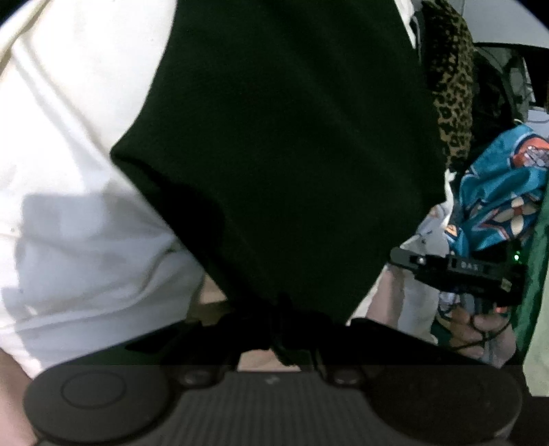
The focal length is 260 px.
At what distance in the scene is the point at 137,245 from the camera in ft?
0.333

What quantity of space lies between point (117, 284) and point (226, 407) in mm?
81

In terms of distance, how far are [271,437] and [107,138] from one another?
12.3 centimetres

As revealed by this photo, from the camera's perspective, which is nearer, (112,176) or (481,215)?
(112,176)

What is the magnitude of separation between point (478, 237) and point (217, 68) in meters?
0.576

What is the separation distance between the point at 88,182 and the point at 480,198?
0.630 meters

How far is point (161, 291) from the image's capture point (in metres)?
0.114

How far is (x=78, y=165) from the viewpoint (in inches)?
3.16

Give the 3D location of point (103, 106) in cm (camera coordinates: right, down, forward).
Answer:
(-7.7, -6.0, 8.1)

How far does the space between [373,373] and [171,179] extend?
0.111 metres

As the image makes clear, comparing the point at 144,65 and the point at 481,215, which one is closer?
the point at 144,65

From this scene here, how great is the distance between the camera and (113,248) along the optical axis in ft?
0.311

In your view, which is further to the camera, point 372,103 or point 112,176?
point 372,103

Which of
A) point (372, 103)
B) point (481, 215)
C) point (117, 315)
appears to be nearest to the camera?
point (117, 315)

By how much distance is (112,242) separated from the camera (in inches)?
3.71

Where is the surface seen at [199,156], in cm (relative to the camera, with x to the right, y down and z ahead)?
(-3.5, -3.9, 11.2)

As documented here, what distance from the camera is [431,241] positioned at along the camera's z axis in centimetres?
35.0

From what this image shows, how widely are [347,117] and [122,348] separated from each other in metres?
0.190

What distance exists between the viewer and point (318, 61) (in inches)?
5.31

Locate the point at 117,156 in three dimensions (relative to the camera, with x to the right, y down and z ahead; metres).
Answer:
(-0.068, -0.036, 0.090)

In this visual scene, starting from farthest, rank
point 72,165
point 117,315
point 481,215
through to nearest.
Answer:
point 481,215 > point 117,315 > point 72,165

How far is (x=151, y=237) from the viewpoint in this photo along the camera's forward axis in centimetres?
10.5

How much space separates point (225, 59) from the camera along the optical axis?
103 millimetres
